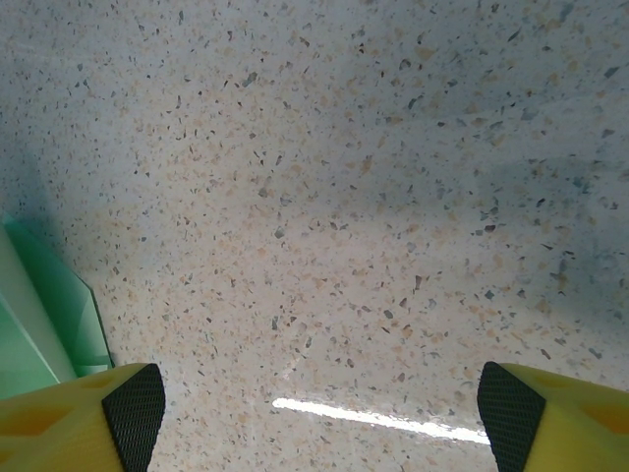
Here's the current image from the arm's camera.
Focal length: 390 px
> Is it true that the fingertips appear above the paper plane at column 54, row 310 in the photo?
no
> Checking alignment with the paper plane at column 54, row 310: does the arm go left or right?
left
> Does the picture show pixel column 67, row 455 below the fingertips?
yes
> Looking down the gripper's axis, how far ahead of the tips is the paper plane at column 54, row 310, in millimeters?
117
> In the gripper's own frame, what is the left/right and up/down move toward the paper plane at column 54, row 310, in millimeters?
159 left and 67 down
